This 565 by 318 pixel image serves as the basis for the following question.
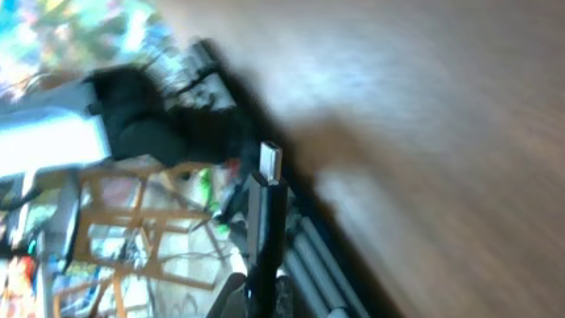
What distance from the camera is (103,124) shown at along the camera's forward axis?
361mm

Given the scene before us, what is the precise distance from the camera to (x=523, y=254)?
0.806 feet

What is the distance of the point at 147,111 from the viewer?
0.371 meters

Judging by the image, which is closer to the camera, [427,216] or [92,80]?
[427,216]

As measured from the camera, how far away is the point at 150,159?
0.395 metres

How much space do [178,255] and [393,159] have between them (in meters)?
2.006

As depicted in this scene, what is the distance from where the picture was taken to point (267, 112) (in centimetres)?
46.3

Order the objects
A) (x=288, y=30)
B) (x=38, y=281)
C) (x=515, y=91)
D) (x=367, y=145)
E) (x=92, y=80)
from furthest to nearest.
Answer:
(x=38, y=281), (x=288, y=30), (x=92, y=80), (x=367, y=145), (x=515, y=91)

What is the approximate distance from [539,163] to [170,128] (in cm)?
28.6

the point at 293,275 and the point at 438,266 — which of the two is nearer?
the point at 438,266

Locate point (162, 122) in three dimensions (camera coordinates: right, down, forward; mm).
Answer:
(-108, -33, 378)

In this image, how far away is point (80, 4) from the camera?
229.0cm

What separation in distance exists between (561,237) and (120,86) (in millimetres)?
341

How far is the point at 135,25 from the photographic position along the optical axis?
245.6 cm

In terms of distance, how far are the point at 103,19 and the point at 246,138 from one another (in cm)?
231.3

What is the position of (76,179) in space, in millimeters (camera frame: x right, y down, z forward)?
(-921, 91, 1877)

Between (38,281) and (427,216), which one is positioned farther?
(38,281)

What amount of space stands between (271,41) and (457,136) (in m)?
0.251

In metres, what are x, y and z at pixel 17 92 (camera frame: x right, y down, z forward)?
(-1.415, -0.354, 2.203)

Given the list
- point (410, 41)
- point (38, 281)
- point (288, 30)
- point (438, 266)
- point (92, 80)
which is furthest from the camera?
point (38, 281)

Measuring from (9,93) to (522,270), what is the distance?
2544mm

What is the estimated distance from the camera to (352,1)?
369mm

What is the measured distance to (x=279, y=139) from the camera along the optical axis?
1.446 feet
